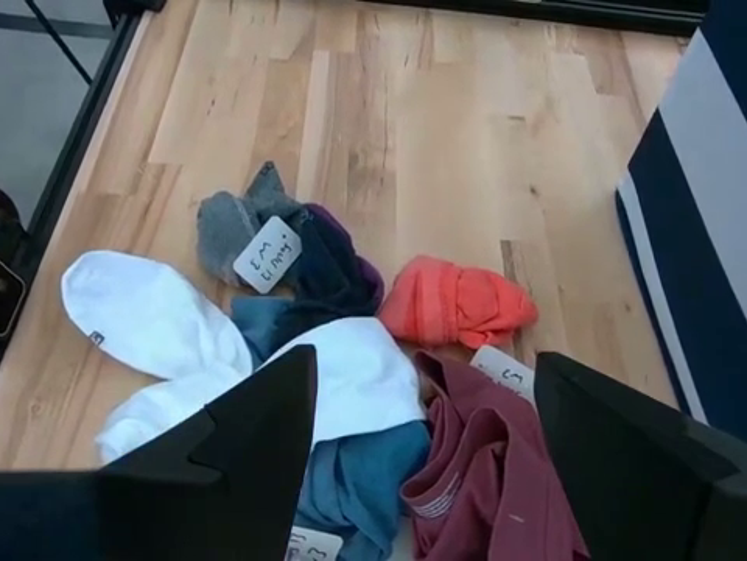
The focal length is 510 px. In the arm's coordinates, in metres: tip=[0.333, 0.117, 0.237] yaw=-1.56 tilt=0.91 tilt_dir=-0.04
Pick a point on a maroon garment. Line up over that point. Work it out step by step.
Maroon garment: at (484, 497)
Where the gripper would land: (375, 504)
Gap right in the picture ≈ 0.058 m
Gap up in the picture ≈ 0.001 m
Picture right, in the arm's axes = (cos(yaw), sin(yaw)) = (cos(-1.56), sin(-1.56)) = (0.011, -1.000)
Picture up, in the arm's axes = (-sin(yaw), cos(yaw)) = (1.000, 0.011)
Move = gap right · picture right + gap up · picture up = 0.058 · (0.011, -1.000) + 0.001 · (1.000, 0.011) = (0.002, -0.058) m
Goal = tip + move = (0.333, 0.117) + (0.002, -0.058) = (0.335, 0.059) m
Length of the move = √(0.002² + (-0.058)²) = 0.058 m
Lined up before moving (within 0.02 m)? 0.058 ≥ 0.02, so no
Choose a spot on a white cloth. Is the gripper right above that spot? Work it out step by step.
White cloth: at (139, 310)
Where the gripper would land: (375, 504)
Gap right in the picture ≈ -0.167 m
Gap up in the picture ≈ 0.127 m
Picture right, in the arm's axes = (cos(yaw), sin(yaw)) = (cos(-1.56), sin(-1.56)) = (0.011, -1.000)
Picture up, in the arm's axes = (-sin(yaw), cos(yaw)) = (1.000, 0.011)
Move = gap right · picture right + gap up · picture up = -0.167 · (0.011, -1.000) + 0.127 · (1.000, 0.011) = (0.125, 0.168) m
Goal = tip + move = (0.333, 0.117) + (0.125, 0.168) = (0.458, 0.285) m
Length of the move = √(0.125² + 0.168²) = 0.209 m
Lined up (within 0.02 m)? 0.209 ≥ 0.02, so no
